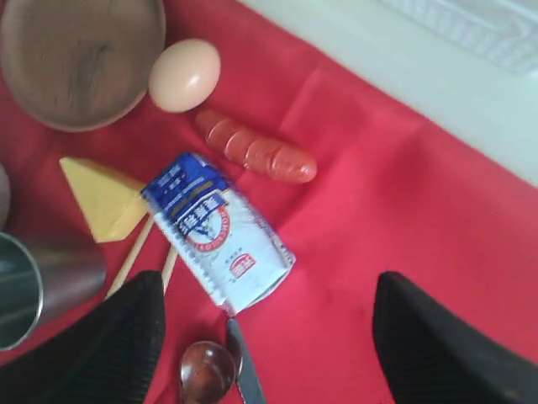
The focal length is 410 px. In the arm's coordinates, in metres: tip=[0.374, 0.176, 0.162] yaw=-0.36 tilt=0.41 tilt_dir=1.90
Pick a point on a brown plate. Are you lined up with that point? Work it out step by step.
Brown plate: pixel (77, 58)
Going straight down, the gripper lands at: (330, 224)
Offset right in the image ~ -0.205 m
Offset up in the image ~ 0.121 m
Image right, in the arm's axes = (cos(yaw), sin(yaw)) = (cos(-0.36), sin(-0.36)) = (0.936, -0.352)
Image up, in the arm's axes = (-sin(yaw), cos(yaw)) = (0.352, 0.936)
Move = offset right * image right + offset up * image up = -0.205 * (0.936, -0.352) + 0.121 * (0.352, 0.936) = (-0.149, 0.185) m
Goal = tip + move = (0.374, 0.176) + (-0.149, 0.185) = (0.225, 0.361) m
Length of the move = sqrt((-0.149)**2 + 0.185**2) = 0.238 m
Lined up (within 0.02 m)? 0.238 >= 0.02, so no
